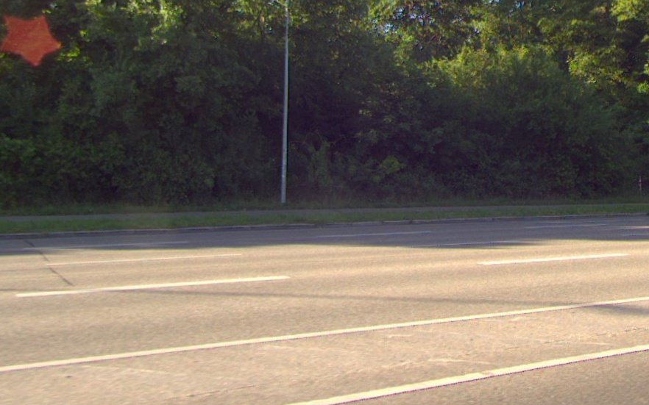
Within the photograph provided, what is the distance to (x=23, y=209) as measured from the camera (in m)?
21.4

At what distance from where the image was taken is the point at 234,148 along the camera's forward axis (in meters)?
26.2

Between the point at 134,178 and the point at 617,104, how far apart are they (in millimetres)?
21754

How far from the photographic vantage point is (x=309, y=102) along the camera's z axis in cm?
3055

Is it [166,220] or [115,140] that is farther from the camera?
[115,140]

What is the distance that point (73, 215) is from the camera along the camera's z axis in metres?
18.9

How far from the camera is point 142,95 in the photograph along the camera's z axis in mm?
24980

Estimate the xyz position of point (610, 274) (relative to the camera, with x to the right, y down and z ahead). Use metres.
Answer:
(3.65, 0.88, 9.00)

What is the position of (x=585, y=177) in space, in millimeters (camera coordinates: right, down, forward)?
(11931, -1070, 32099)

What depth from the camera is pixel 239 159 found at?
26.0 metres

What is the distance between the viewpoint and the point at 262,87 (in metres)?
28.3

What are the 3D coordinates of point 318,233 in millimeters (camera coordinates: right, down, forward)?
(-94, 602, 15007)

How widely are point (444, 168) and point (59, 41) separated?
49.9 ft

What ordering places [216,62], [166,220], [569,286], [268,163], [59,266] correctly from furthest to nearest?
[268,163], [216,62], [166,220], [59,266], [569,286]

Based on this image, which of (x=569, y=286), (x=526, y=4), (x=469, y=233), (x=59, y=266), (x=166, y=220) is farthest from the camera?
(x=526, y=4)

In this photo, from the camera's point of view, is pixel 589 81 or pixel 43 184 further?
pixel 589 81

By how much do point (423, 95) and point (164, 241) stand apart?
59.2 feet

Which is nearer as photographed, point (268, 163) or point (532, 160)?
point (268, 163)

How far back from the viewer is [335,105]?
94.9 feet

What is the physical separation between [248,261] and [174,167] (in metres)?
14.8

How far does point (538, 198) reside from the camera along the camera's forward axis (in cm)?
2588

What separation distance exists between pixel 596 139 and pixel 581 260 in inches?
927

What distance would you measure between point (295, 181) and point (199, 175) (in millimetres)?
3561
